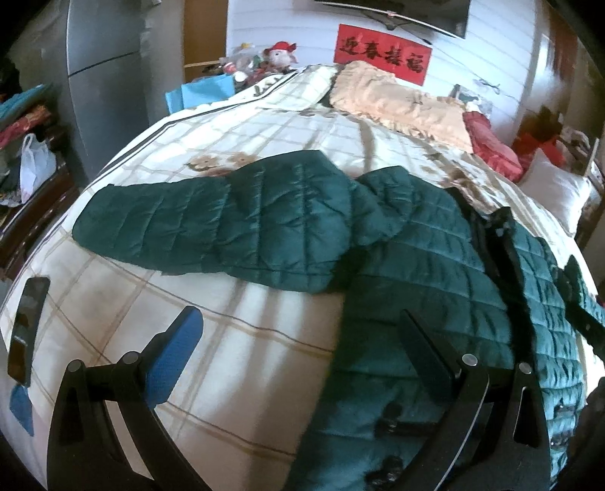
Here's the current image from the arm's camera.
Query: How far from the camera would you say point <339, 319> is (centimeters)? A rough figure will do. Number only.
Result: 20
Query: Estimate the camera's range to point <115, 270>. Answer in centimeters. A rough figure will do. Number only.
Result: 21
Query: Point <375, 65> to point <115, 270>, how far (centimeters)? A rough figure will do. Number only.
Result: 130
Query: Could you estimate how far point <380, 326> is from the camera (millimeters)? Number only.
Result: 171
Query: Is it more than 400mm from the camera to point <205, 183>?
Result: No
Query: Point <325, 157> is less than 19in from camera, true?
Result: Yes
